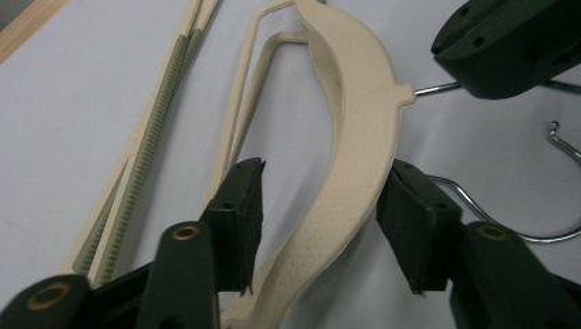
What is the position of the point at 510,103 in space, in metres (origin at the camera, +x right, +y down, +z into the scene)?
(0.096, -0.027, 0.130)

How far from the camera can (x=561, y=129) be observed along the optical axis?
121 millimetres

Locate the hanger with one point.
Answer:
(356, 137)

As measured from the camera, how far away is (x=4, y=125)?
19.5 centimetres

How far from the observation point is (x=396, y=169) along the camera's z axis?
87 millimetres

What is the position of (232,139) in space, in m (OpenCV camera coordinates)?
(-0.030, -0.013, 0.152)

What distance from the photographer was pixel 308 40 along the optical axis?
165 mm

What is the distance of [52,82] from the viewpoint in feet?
0.665

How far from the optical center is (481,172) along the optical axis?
120 mm

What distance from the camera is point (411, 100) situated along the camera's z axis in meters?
0.097

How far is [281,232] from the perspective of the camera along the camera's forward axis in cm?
12.7

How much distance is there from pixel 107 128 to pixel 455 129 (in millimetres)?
186

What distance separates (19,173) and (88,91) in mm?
63

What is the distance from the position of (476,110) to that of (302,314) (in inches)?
4.50

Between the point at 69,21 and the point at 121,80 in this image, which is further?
the point at 69,21

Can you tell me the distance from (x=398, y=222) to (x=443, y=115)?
0.246 ft

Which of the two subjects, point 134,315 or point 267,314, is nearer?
point 134,315

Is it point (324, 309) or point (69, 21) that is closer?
point (324, 309)
